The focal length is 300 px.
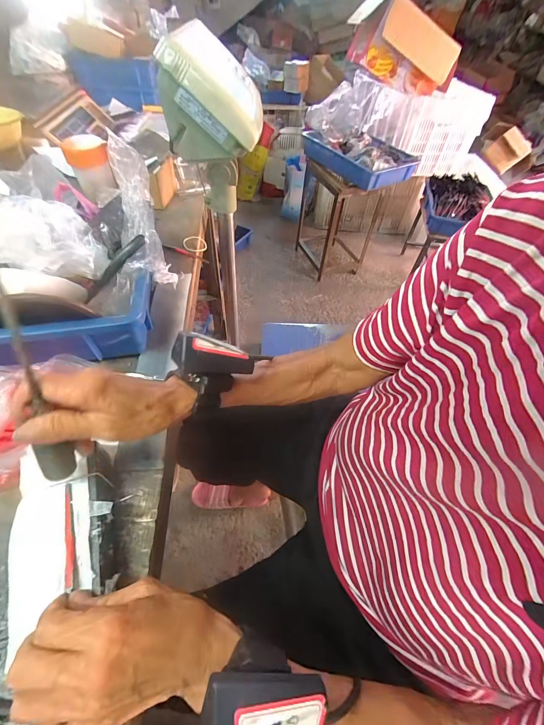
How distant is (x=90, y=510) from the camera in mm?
260

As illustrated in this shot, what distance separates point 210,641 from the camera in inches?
7.96

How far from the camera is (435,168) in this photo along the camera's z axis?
151.5 cm

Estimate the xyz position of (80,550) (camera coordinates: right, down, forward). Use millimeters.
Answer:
(-151, 149, 241)

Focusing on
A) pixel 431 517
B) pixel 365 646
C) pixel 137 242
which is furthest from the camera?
pixel 137 242

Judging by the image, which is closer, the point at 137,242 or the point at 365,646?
the point at 365,646

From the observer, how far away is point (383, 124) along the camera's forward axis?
1.367m

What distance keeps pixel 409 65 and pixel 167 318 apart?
5.699 feet

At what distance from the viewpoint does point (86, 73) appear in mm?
984

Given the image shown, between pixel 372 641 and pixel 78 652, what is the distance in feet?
0.921

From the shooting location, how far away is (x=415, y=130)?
1297 millimetres

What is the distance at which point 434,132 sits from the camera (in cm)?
133.8

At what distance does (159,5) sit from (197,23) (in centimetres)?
162.3

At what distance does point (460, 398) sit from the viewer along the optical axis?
0.713 feet

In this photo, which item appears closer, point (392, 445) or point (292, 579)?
point (392, 445)

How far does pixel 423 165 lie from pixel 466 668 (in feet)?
5.947

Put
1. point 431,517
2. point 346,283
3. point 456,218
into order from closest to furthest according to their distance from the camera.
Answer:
point 431,517 → point 456,218 → point 346,283

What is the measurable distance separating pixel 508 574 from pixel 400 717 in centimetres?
12.9

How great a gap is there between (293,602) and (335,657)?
0.204 ft

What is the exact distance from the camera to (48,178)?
0.543 m

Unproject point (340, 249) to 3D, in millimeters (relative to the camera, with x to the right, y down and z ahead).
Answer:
(384, -635, 1707)

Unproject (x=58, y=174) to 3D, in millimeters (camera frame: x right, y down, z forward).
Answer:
(-385, -339, 551)

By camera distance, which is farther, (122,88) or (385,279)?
(385,279)
